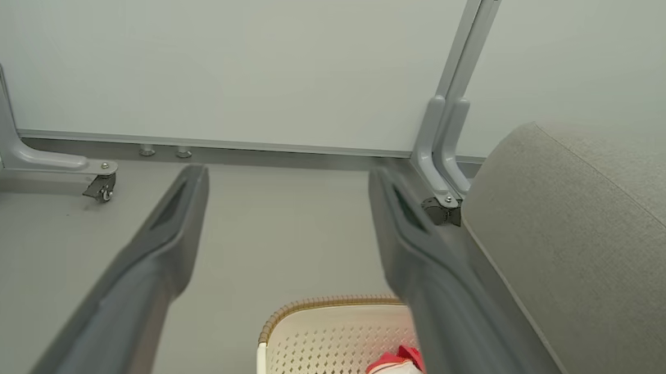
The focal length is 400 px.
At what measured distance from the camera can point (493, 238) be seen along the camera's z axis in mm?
695

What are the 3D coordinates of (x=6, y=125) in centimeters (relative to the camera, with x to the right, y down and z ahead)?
(-58.8, -10.9, 63.8)

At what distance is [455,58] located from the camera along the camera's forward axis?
0.926m

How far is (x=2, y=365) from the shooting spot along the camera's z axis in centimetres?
49.1

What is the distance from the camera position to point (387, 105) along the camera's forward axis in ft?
3.131

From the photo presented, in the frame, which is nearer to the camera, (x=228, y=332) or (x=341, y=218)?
(x=228, y=332)

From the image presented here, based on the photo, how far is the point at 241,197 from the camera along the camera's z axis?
2.896 ft

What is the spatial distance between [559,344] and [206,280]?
20.46 inches

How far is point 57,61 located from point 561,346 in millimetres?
958

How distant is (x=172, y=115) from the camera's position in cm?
83.8

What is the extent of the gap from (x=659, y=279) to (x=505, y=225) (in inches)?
8.99

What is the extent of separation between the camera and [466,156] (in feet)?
3.593

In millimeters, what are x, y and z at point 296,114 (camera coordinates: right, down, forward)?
(-84, -167, 910)

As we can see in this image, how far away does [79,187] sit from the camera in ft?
2.502

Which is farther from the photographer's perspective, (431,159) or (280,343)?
(431,159)

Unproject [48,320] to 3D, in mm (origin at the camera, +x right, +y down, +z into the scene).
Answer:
(-424, 203, 555)

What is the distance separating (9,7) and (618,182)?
3.296 ft

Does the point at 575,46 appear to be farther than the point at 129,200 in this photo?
Yes

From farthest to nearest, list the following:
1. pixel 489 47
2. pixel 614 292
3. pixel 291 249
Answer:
pixel 489 47 → pixel 291 249 → pixel 614 292

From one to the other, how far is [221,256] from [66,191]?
366mm

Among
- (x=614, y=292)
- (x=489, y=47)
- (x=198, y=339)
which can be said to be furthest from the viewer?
(x=489, y=47)

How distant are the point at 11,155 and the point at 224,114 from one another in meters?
0.424

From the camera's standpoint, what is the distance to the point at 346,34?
831mm
